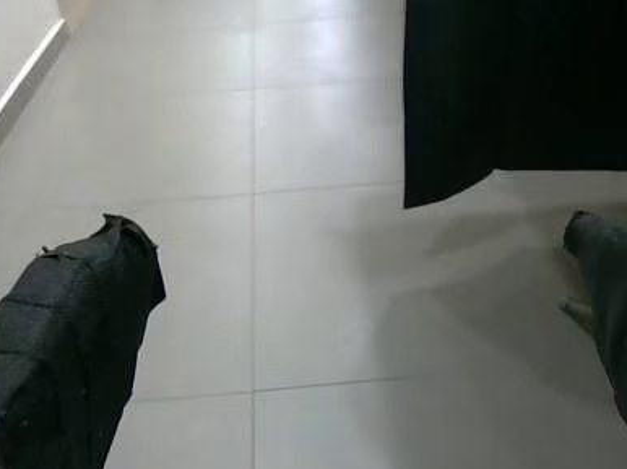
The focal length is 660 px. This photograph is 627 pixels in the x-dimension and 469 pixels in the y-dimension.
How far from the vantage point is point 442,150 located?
1.057m

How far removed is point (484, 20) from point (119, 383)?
0.939 m

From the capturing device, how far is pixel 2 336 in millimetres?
72

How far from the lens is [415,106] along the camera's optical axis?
1007 mm

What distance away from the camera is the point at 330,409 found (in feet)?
3.453

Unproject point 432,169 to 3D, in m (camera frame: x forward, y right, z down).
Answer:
(1.079, 0.196, -0.108)

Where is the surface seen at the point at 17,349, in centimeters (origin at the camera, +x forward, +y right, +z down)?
(6.9, -3.1, 1.2)

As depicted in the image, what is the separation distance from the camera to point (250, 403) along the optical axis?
106.7 centimetres

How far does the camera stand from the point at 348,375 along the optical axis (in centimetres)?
109.8

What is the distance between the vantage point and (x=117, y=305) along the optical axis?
90 mm

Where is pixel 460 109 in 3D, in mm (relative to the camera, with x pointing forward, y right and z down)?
(1013, 229, -195)

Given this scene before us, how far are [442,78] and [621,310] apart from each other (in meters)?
0.929

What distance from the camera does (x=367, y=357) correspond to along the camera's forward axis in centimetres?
112.5

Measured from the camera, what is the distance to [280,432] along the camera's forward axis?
102.8 cm

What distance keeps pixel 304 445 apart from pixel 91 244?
3.178ft

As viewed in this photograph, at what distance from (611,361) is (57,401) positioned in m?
0.074
